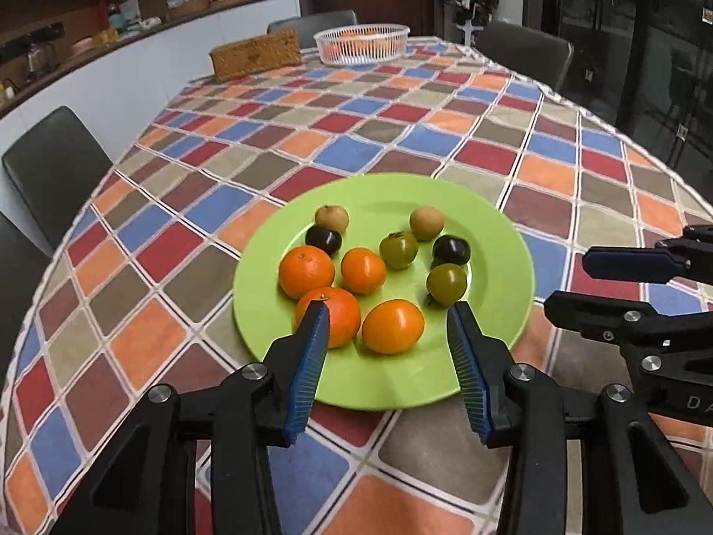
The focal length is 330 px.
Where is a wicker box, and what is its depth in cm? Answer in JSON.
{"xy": [258, 54], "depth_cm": 78.3}
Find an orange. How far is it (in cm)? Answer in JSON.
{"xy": [393, 325], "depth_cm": 18.8}
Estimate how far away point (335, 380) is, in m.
0.17
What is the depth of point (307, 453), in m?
0.15
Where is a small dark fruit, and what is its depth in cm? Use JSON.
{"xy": [321, 237], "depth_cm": 25.2}
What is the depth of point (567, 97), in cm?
163.0
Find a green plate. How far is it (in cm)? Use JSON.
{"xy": [357, 378], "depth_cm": 17.5}
